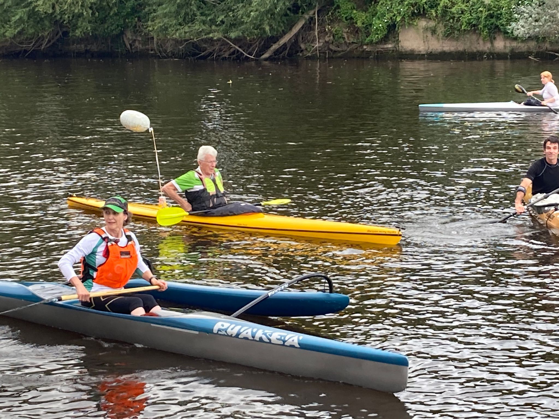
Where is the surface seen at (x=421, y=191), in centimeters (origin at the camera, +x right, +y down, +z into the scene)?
(251, -33, 1401)

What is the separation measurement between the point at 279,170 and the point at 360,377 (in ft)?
30.7

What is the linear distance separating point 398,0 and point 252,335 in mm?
33298

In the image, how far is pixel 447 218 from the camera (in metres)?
12.2

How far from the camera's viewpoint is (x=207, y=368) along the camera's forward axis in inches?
303

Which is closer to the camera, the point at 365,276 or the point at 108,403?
the point at 108,403

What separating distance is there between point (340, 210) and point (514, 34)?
82.0 feet

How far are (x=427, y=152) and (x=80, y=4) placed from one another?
3102 cm

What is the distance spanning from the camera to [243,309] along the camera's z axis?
26.3 ft

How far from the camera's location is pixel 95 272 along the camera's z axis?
805 cm

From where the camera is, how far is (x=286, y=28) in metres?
40.6

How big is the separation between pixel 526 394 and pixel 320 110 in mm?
17536

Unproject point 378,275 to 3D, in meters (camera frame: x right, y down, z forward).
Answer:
(1.25, 0.84, 10.02)

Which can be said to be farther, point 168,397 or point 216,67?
point 216,67

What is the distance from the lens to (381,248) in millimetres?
11023

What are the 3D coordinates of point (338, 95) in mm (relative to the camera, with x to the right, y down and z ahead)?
(1966, -3818, 26531)

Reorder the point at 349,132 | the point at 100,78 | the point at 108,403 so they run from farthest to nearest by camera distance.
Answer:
the point at 100,78 > the point at 349,132 > the point at 108,403

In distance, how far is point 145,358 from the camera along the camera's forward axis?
7.93m

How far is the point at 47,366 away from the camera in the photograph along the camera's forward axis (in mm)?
7820

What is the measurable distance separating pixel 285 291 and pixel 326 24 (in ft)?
109

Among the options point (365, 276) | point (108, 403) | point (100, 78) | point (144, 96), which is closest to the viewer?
point (108, 403)

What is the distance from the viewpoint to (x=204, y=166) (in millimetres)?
11859

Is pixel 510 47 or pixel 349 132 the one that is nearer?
pixel 349 132
